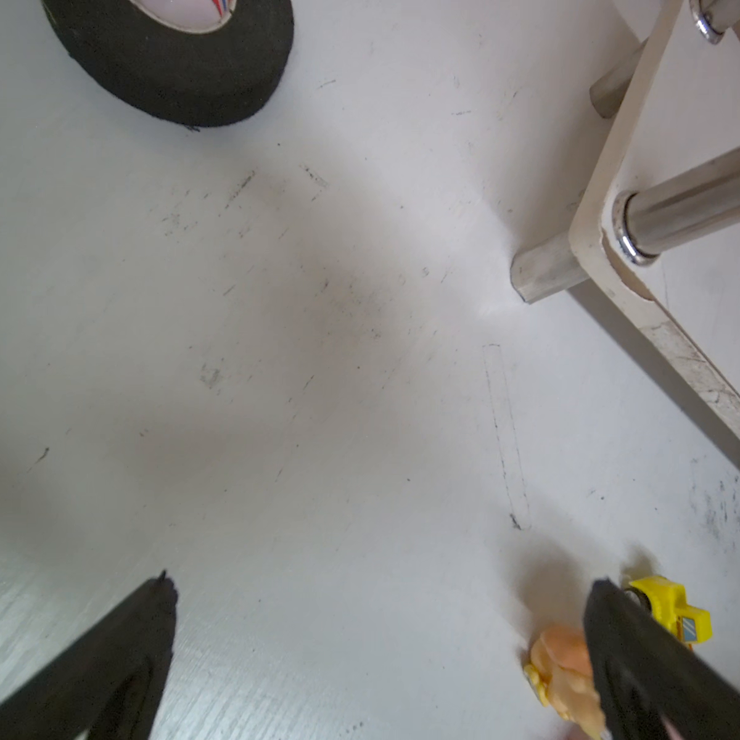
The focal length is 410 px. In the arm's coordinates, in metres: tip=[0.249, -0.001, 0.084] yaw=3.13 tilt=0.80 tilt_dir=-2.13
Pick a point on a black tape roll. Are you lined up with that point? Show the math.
Black tape roll: at (190, 78)
Spot straight below the gripper: (289, 543)
Offset right in the picture ≈ -0.048 m
Offset up in the picture ≈ 0.156 m
Picture right, in the arm's axes = (cos(yaw), sin(yaw)) = (cos(3.13), sin(3.13)) = (-1.000, 0.012)
Picture up, in the arm's axes = (-sin(yaw), cos(yaw)) = (-0.012, -1.000)
Move = offset right × picture right + offset up × picture up = -0.048 × (-1.000, 0.012) + 0.156 × (-0.012, -1.000) = (0.046, -0.157) m
New position = tip + move = (0.249, -0.001) + (0.046, -0.157) = (0.295, -0.158) m
Length of the move = √(0.046² + (-0.157)²) = 0.164 m
Lined up (within 0.02 m)? 0.164 ≥ 0.02, so no
